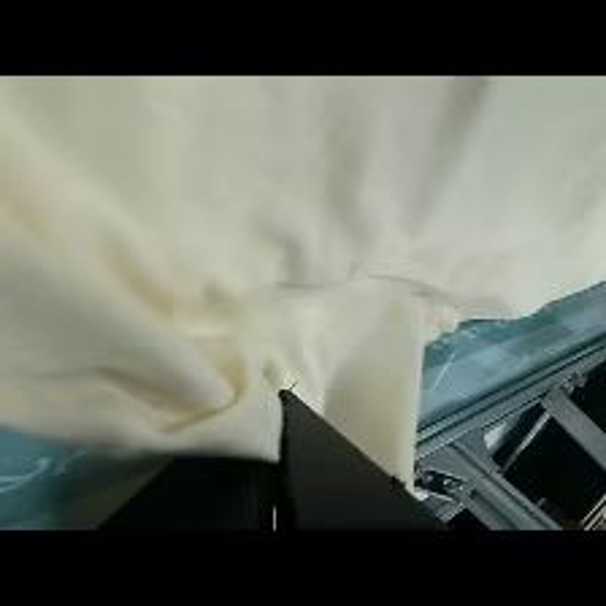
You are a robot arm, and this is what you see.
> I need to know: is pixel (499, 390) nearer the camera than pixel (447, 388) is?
No.
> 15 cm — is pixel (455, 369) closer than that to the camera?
No.
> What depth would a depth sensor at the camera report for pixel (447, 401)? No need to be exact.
39 cm.
